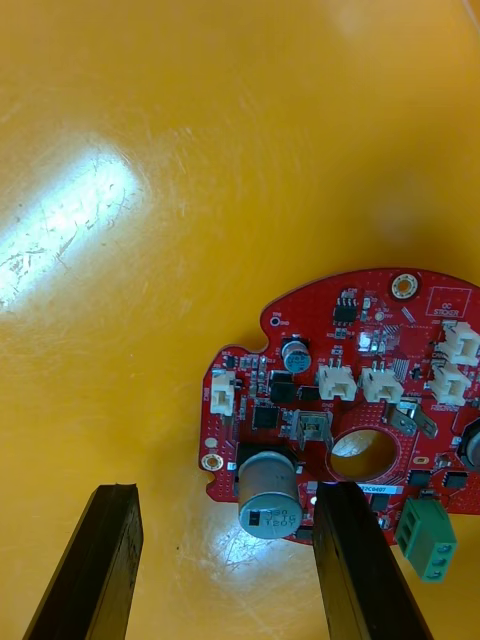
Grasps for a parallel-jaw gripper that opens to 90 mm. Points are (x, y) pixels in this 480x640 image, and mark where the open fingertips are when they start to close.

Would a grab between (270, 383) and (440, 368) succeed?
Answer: No

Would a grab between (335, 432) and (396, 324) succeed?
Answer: Yes

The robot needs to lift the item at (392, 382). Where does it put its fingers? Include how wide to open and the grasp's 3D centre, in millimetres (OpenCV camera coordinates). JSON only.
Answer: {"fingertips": [[350, 424], [362, 331]], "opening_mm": 27, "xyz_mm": [31, 18, 98]}

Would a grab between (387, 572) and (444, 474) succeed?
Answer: Yes

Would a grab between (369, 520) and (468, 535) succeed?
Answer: Yes

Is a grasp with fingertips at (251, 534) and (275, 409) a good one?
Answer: Yes

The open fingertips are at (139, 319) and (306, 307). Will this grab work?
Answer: No

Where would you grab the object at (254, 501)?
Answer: [[196, 483], [334, 471]]

